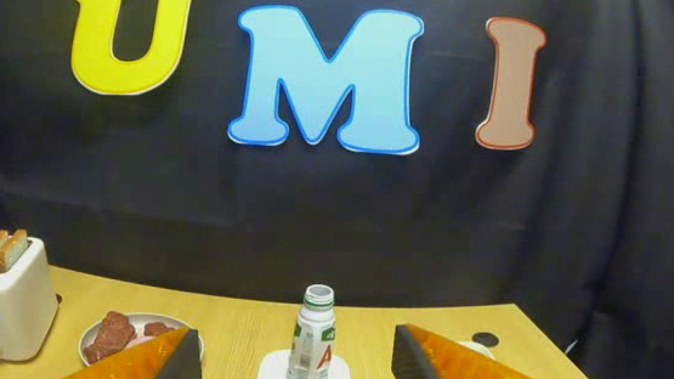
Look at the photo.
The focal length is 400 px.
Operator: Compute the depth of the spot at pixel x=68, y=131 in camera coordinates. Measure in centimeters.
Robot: Looks like 72.5 cm.
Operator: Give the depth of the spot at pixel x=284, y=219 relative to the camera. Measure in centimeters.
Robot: It's roughly 78.8 cm from the lens.
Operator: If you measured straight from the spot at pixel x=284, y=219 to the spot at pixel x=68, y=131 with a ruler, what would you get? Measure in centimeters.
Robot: Roughly 53.2 cm.
